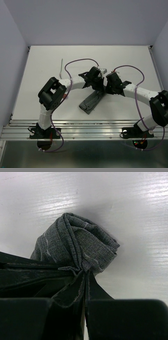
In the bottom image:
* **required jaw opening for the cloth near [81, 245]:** 8 cm
